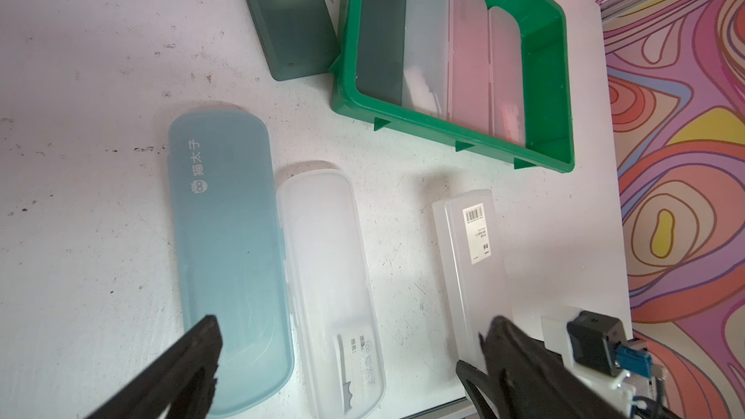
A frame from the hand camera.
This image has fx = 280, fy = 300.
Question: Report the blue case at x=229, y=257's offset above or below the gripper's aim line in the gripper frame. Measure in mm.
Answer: 61 millimeters down.

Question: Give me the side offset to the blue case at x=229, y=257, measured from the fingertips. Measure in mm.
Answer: 95 millimeters to the left.

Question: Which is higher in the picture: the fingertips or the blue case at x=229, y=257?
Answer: The blue case at x=229, y=257.

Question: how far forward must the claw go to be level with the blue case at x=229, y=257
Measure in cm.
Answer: 10.2 centimeters.

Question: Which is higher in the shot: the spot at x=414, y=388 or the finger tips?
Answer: The finger tips.

